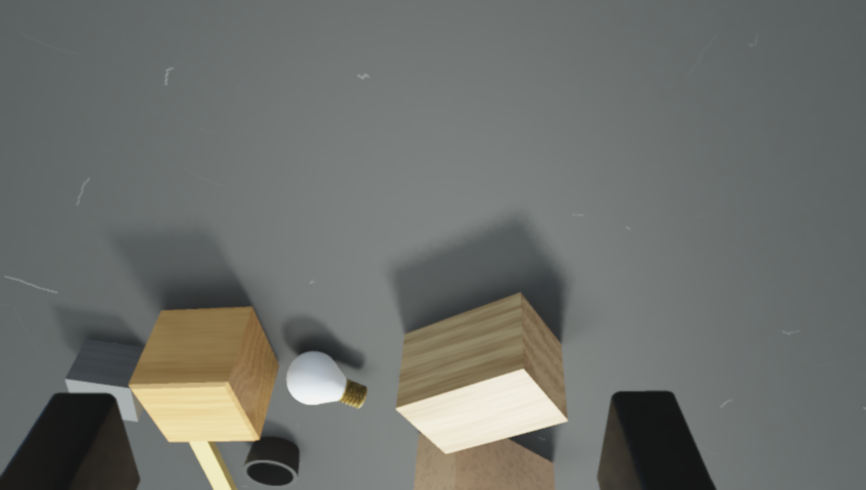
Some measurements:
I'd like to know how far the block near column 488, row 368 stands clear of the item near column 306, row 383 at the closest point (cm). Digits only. 3
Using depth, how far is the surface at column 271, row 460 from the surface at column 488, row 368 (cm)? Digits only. 17
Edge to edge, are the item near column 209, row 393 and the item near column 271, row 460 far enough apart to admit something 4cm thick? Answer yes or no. yes
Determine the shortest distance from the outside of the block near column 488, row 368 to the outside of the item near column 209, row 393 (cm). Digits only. 7
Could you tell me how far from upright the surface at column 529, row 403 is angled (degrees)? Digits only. 90
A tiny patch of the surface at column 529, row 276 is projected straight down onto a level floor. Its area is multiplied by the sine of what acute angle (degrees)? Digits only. 90
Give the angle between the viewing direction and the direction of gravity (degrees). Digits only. 44
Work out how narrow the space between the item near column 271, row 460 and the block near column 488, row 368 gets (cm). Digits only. 11
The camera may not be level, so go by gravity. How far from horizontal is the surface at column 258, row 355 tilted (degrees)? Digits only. 90
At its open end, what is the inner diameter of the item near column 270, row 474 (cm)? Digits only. 3
